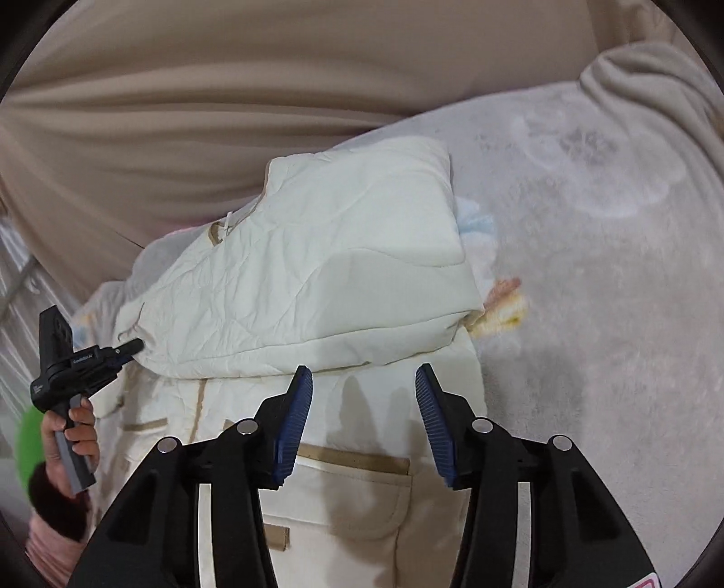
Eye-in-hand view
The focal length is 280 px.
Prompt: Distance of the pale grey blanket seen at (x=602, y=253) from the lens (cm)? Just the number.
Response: 14.6

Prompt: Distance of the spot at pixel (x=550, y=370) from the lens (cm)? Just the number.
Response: 14.0

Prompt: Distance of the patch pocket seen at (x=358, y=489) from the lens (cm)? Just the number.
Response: 14.0

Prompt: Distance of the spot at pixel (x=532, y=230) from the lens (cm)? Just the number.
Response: 18.5

